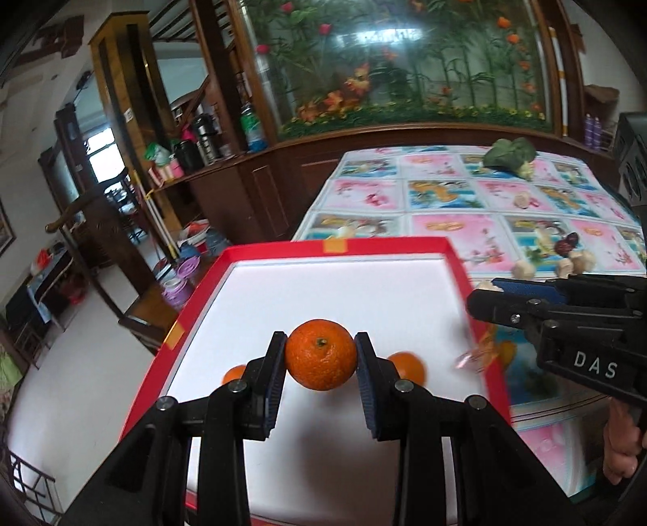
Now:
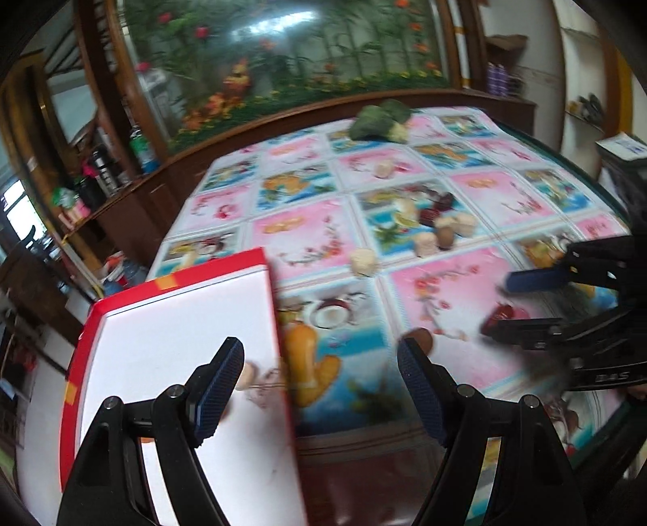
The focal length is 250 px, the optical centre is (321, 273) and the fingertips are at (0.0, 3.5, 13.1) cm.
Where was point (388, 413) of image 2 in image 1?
[547, 391]
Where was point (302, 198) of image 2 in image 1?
[455, 207]
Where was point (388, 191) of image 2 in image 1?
[528, 220]
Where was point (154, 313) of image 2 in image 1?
[306, 273]
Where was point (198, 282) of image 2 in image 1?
[371, 254]
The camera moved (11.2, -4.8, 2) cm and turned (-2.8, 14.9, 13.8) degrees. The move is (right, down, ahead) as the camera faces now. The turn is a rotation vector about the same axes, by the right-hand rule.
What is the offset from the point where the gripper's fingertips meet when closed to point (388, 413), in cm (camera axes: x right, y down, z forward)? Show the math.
In image 1: (547, 391)
Lens distortion: large, but it has little effect on this depth
With the camera's turn undone = (547, 391) rotated by (2.8, -14.9, -13.8) degrees = (463, 318)
Disparity in y = 318 - 413 = -95 px
Pixels from centre = 318 - 273 = 45 px
Depth = (focal length * move down - pixels from centre * move ahead) / disparity = (250 * (-4.8) - 45 * 2) / (-95) = (-1200 - 90) / (-95) = -1290 / (-95) = 13.6 cm
Right of the camera ≈ 4.2 cm
Down from the camera ≈ 8.8 cm
Offset = (right, down, depth) - fingertips = (4.2, 8.8, 13.6) - (0.0, 3.5, 13.1) = (4.2, 5.3, 0.5) cm
Is that point where the fingertips would close? no
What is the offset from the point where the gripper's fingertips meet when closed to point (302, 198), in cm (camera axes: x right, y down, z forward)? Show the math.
In image 1: (455, 207)
Lens distortion: too large to triangulate
Estimated depth ≈ 35.2 cm
Right of the camera ≈ -2.8 cm
Down from the camera ≈ -11.0 cm
Offset = (right, down, depth) - fingertips = (-2.8, -11.0, 35.2) - (0.0, 3.5, 13.1) = (-2.8, -14.5, 22.1) cm
Is that point where the fingertips would close? no
